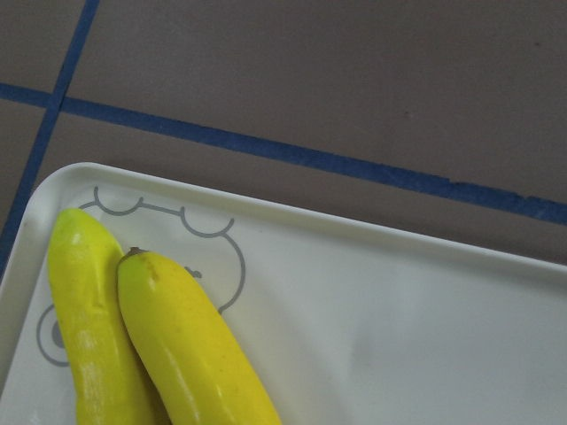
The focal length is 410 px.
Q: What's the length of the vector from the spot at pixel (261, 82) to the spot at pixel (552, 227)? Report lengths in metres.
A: 0.162 metres
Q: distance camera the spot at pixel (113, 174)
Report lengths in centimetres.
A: 22.9 centimetres
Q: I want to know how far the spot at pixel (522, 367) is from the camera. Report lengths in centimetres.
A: 18.1 centimetres
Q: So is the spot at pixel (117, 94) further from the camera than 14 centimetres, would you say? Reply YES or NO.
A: YES
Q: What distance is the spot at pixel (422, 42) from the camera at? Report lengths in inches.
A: 8.5 inches
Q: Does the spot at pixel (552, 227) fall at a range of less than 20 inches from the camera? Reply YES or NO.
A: YES
